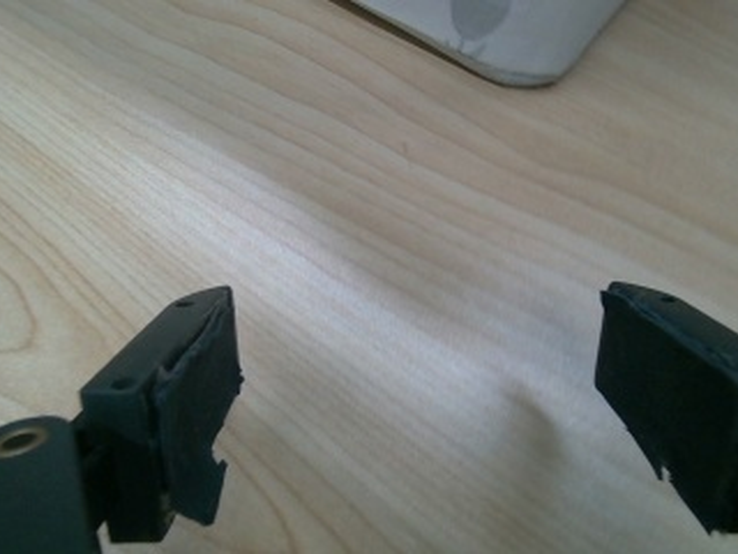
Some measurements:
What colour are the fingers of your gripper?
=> They are black.
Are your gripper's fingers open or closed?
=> My gripper's fingers are open, with a wide gap between them.
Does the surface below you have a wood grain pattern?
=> Yes, the surface has a visible wood grain pattern.
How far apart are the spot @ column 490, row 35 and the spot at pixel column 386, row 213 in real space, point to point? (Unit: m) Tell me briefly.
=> Just about 0.066 meters.
